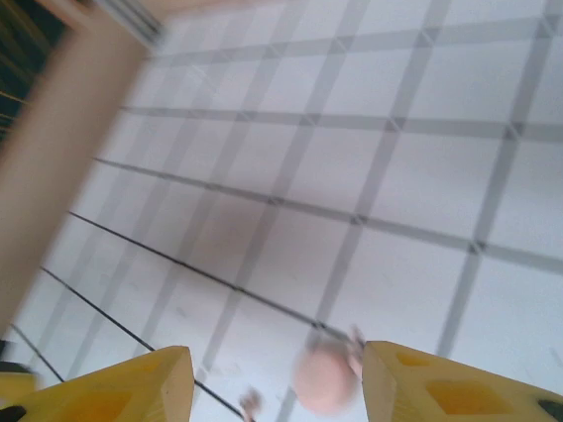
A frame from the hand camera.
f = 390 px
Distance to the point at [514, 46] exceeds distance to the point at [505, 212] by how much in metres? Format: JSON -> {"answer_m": 0.05}
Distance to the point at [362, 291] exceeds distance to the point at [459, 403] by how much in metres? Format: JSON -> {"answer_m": 0.26}
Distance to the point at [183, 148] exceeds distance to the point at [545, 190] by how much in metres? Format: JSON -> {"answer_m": 0.25}
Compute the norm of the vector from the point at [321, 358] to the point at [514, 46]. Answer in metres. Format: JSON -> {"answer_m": 0.31}
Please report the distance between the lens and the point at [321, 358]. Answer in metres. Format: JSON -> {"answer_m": 0.32}
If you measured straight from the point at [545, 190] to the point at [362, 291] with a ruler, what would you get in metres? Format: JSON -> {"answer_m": 0.15}
